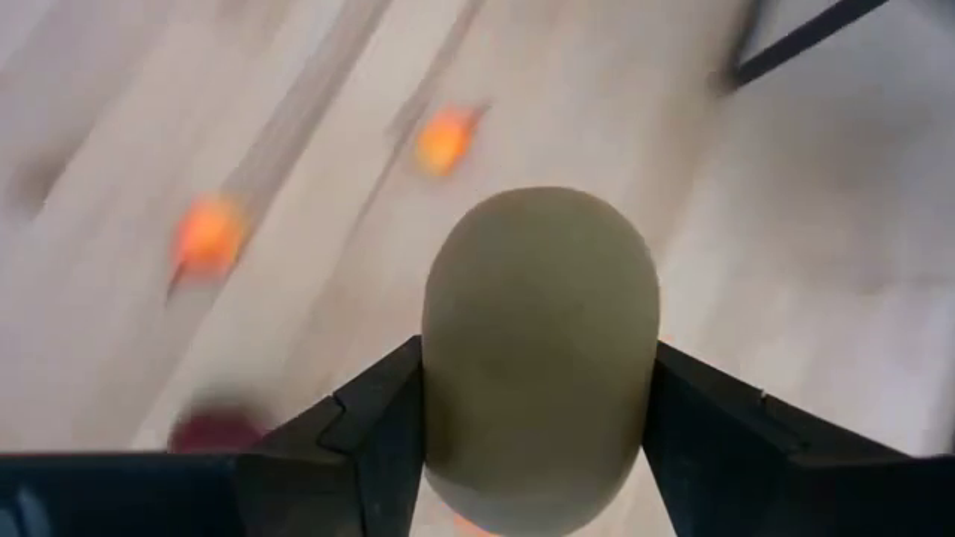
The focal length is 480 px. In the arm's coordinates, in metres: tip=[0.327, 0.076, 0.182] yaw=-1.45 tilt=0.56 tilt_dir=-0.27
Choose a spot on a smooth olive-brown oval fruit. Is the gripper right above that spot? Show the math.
Smooth olive-brown oval fruit: pixel (540, 355)
Spot straight below the gripper: (525, 353)
Offset right in the image: about -0.006 m (measured parallel to the ground, though from here the point appears right of the landing spot)
Offset up in the image: about 0.000 m
Image right, in the arm's axes = (cos(yaw), sin(yaw)) = (cos(-1.45), sin(-1.45)) = (0.121, -0.993)
Image up, in the arm's axes = (-sin(yaw), cos(yaw)) = (0.993, 0.121)
Move = offset right * image right + offset up * image up = -0.006 * (0.121, -0.993) + 0.000 * (0.993, 0.121) = (-0.001, 0.006) m
Target = tip + move = (0.327, 0.076) + (-0.001, 0.006) = (0.326, 0.082) m
Length of the move = sqrt((-0.001)^2 + 0.006^2) = 0.006 m
Lined up (within 0.02 m)? 0.006 < 0.02, so yes
